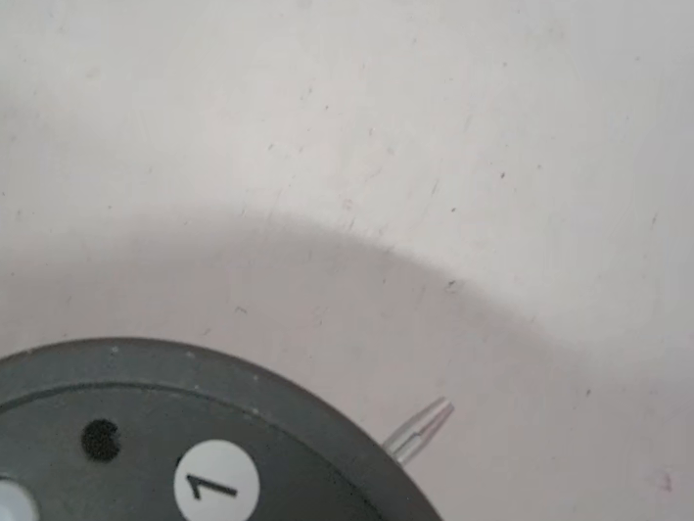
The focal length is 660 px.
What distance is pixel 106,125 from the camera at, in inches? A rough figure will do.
Maybe 6 inches.
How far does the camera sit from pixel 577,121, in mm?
It's roughly 160 millimetres from the lens.
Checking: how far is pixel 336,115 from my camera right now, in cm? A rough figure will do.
Close to 15 centimetres.
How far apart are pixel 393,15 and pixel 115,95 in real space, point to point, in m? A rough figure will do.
Estimated: 0.06 metres.
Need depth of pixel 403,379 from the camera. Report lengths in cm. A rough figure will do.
Depth: 14 centimetres.
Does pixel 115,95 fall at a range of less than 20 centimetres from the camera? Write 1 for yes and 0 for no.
1
